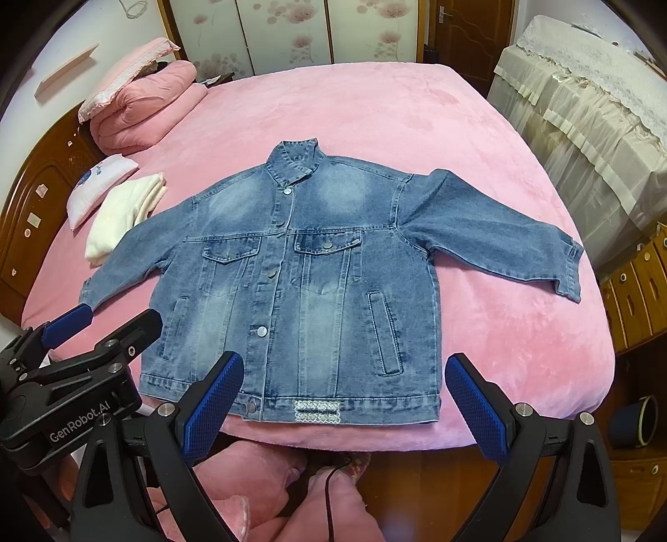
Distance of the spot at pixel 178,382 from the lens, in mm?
417 mm
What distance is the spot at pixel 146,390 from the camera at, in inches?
16.0 in
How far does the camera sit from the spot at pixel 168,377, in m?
0.423 m
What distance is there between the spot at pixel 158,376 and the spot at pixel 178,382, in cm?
6.2 cm
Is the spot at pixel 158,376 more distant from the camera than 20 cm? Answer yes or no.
Yes
